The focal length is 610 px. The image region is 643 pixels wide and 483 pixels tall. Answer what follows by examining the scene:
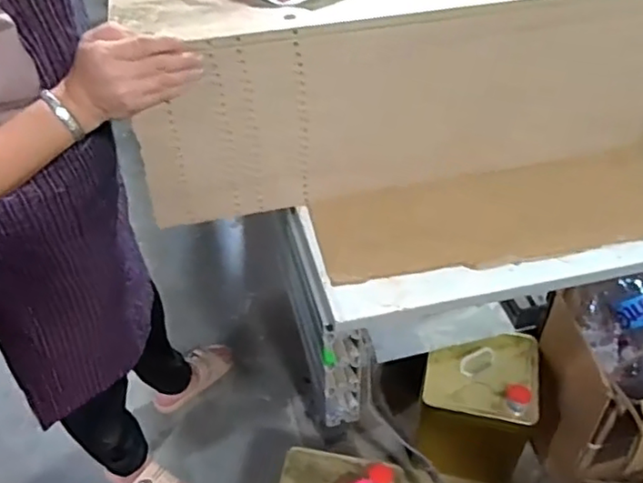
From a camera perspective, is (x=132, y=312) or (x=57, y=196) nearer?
(x=57, y=196)

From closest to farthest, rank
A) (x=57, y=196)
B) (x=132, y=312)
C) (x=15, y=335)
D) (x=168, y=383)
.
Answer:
(x=57, y=196), (x=15, y=335), (x=132, y=312), (x=168, y=383)

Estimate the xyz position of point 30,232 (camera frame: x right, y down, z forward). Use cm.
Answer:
(-39.1, -1.0, 81.8)

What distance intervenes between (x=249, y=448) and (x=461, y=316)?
65.2cm

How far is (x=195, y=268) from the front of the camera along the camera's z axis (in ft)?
7.07

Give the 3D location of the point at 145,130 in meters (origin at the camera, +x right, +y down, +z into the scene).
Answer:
(-0.205, -0.127, 0.721)

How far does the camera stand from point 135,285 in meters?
1.12

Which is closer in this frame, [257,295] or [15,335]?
[15,335]

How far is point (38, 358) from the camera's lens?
3.096 ft

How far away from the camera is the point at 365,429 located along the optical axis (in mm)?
1555

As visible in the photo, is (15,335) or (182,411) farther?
(182,411)

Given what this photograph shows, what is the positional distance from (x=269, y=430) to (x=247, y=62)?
108.1 cm

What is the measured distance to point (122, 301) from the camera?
1.04 metres

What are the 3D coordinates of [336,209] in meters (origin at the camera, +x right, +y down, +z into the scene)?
(0.022, -0.043, 0.877)

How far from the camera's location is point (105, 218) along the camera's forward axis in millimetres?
911

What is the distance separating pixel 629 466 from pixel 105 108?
3.723ft

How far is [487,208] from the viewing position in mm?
916

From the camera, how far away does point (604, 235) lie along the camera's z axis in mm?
869

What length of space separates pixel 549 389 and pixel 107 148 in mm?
1073

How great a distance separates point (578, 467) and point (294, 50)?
1141 millimetres

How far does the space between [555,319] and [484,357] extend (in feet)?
0.57

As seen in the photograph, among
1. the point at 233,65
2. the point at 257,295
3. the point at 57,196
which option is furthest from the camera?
the point at 257,295

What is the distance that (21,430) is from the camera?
1.62 m
